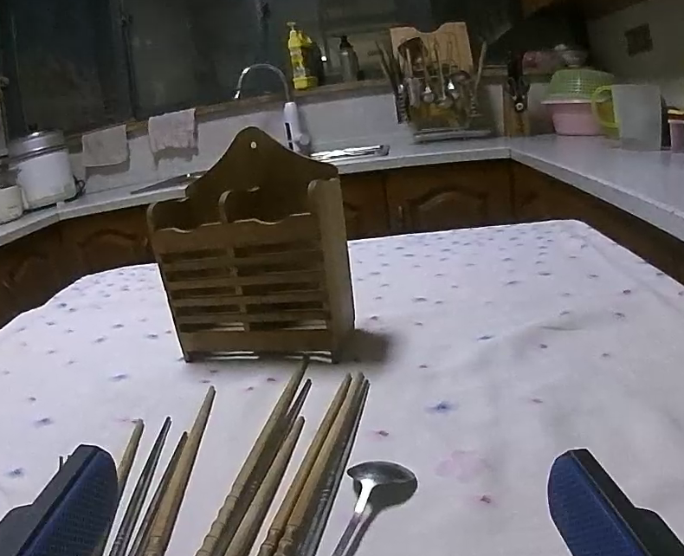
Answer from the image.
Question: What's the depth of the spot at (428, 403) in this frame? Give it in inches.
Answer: About 13.0 inches.

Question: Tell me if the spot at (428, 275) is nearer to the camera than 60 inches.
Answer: Yep

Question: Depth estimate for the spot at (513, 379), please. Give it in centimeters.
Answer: About 34.1 centimeters.

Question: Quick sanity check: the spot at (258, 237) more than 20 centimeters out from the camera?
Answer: Yep

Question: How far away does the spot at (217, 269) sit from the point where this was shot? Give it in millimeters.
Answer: Around 414 millimeters.

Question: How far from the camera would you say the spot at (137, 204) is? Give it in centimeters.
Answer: Its depth is about 153.7 centimeters.

